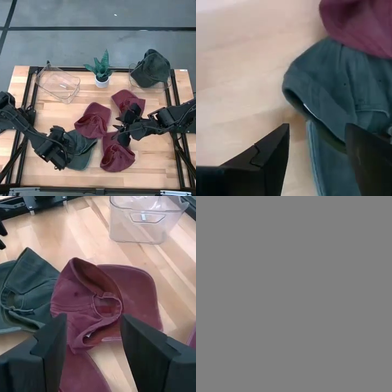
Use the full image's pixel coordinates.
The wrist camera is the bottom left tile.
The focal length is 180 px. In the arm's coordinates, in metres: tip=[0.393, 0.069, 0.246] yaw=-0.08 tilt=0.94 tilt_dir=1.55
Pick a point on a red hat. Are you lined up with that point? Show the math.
Red hat: pixel (96, 305)
Where the gripper would land, going straight down: (96, 376)
Error right in the image ≈ 0.006 m
Error up in the image ≈ 0.138 m
Image right, in the arm's axes = (cos(yaw), sin(yaw)) = (cos(-0.08), sin(-0.08)) = (0.997, -0.080)
Image up, in the arm's axes = (-sin(yaw), cos(yaw)) = (0.080, 0.997)
Move = error right * image right + error up * image up = 0.006 * (0.997, -0.080) + 0.138 * (0.080, 0.997) = (0.017, 0.137) m
Target = tip + move = (0.393, 0.069) + (0.017, 0.137) = (0.410, 0.206) m
Distance to move = sqrt(0.017^2 + 0.137^2) = 0.138 m
Lined up (within 0.02 m)? 0.138 >= 0.02, so no
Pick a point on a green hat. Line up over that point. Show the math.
Green hat: pixel (9, 299)
Where the gripper would land, going straight down: (96, 376)
Error right in the image ≈ -0.181 m
Error up in the image ≈ 0.153 m
Image right, in the arm's axes = (cos(yaw), sin(yaw)) = (cos(-0.08), sin(-0.08)) = (0.997, -0.080)
Image up, in the arm's axes = (-sin(yaw), cos(yaw)) = (0.080, 0.997)
Move = error right * image right + error up * image up = -0.181 * (0.997, -0.080) + 0.153 * (0.080, 0.997) = (-0.168, 0.167) m
Target = tip + move = (0.393, 0.069) + (-0.168, 0.167) = (0.225, 0.236) m
Distance to move = sqrt((-0.168)^2 + 0.167^2) = 0.237 m
Lined up to begin with (within 0.02 m)? 0.237 >= 0.02, so no
